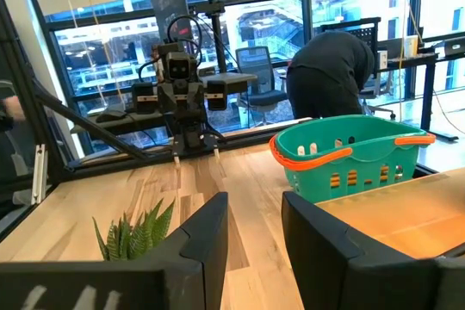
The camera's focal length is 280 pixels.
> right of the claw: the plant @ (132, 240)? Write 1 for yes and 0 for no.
0
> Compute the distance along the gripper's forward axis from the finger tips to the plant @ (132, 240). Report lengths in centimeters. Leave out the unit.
10.8
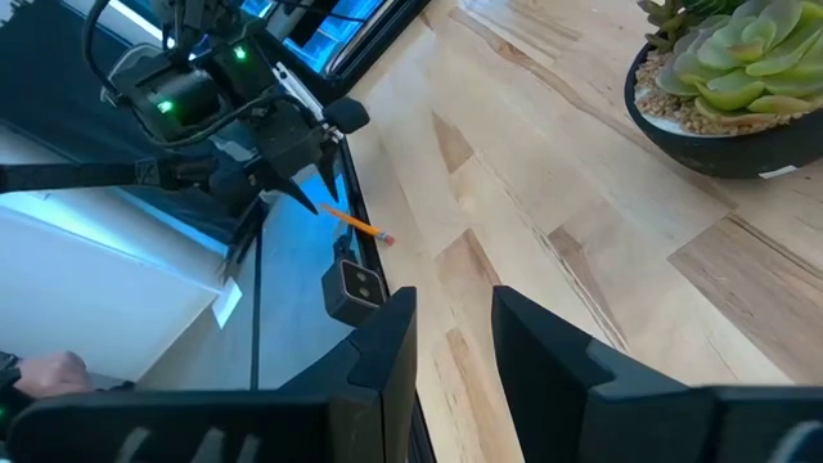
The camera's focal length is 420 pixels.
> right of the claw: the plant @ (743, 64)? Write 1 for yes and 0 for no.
1
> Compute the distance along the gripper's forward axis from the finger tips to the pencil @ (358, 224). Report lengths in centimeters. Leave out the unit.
32.2
